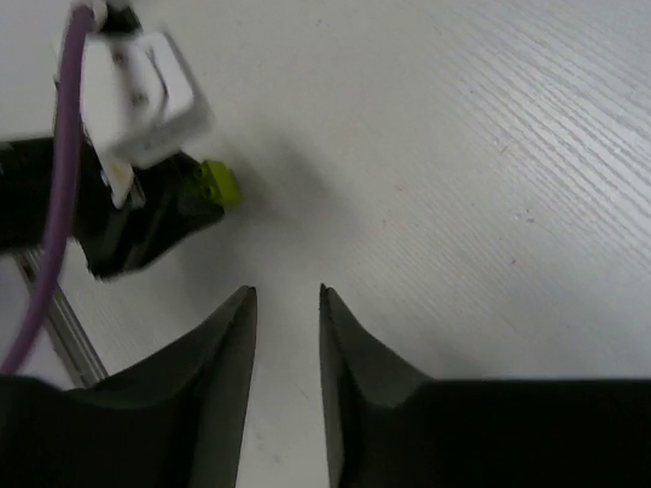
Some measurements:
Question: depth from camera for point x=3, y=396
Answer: 3.2 centimeters.

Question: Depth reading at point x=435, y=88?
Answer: 27.9 centimeters.

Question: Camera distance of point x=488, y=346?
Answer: 26.2 centimeters.

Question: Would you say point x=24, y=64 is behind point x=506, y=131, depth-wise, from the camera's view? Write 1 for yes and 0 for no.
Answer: 1

